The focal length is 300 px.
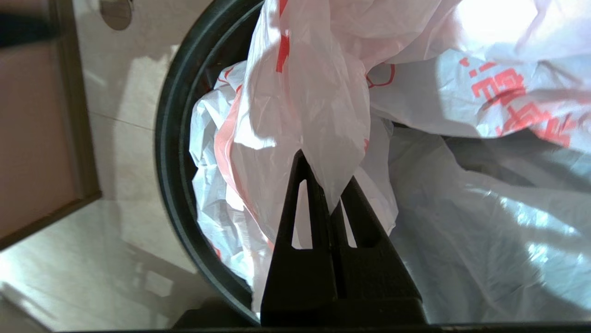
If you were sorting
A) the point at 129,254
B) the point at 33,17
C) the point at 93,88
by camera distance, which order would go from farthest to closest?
the point at 129,254
the point at 93,88
the point at 33,17

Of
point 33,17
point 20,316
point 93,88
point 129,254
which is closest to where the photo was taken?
point 33,17

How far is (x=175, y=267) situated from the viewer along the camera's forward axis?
643mm

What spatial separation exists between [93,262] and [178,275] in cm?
25.0

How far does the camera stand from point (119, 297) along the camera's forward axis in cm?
75.2

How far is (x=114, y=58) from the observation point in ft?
1.607

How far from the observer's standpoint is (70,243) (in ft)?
2.376

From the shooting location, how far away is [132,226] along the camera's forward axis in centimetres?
63.5

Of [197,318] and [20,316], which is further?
[20,316]

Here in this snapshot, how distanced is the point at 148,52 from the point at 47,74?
0.551 ft

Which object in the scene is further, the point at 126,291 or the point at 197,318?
the point at 126,291

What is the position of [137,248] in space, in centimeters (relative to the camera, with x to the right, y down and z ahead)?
(-35.0, 17.8, 65.7)

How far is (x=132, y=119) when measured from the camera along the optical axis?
0.526 metres

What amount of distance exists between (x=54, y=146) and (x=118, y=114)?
0.384 feet

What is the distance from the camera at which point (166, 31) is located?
0.445m

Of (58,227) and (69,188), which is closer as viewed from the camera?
(69,188)

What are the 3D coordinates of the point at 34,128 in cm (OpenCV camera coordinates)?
(-41.7, -6.2, 47.3)

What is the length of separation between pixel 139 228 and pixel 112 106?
0.260m

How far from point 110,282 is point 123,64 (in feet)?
1.794

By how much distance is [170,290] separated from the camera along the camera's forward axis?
0.679 meters

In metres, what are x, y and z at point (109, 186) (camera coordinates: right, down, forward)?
(-0.383, 0.038, 0.609)

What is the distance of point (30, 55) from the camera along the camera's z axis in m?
0.445

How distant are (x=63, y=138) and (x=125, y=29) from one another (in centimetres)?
22.6
